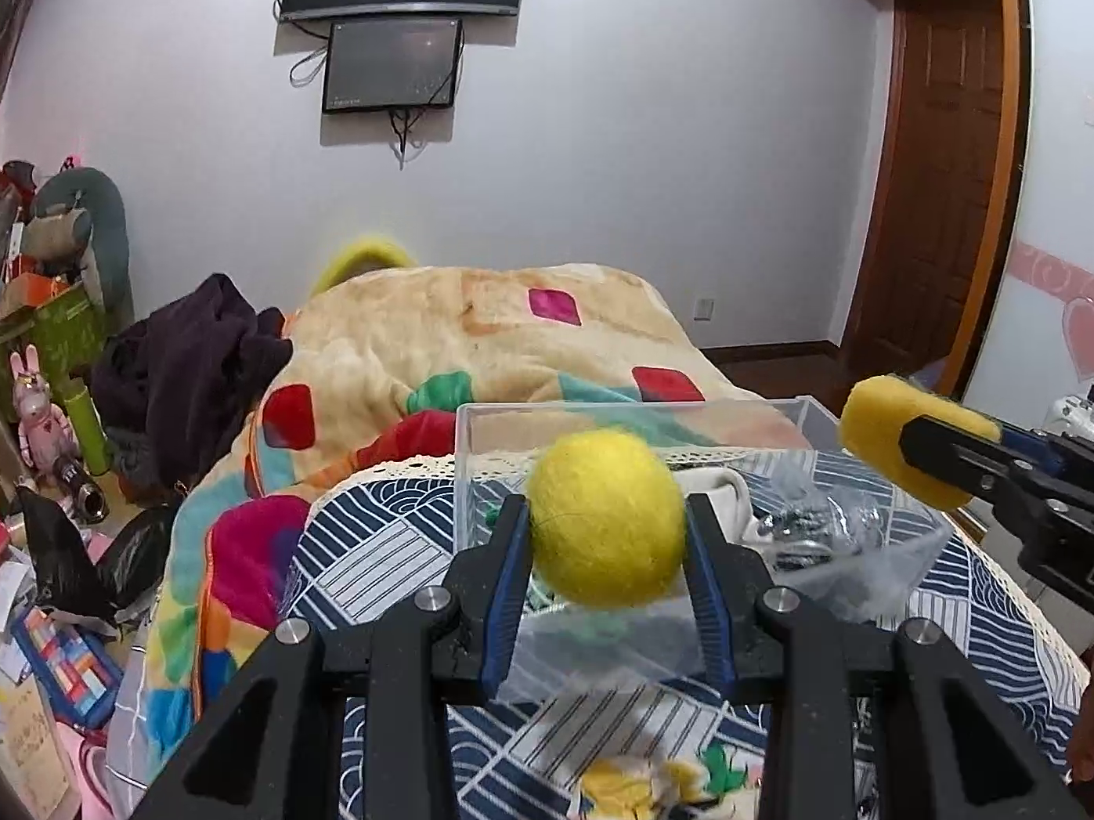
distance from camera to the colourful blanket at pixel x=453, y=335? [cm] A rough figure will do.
It's roughly 68 cm from the lens.

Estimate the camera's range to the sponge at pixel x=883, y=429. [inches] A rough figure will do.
Roughly 6 in.

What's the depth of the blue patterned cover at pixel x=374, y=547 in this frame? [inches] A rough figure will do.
It's 10 in away.

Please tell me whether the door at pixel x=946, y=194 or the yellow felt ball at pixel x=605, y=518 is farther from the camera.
The door is farther.

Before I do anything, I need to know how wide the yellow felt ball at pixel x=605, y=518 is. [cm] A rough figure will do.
About 4 cm.

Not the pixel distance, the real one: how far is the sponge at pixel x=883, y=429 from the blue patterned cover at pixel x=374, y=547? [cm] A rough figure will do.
Best guess: 27 cm.

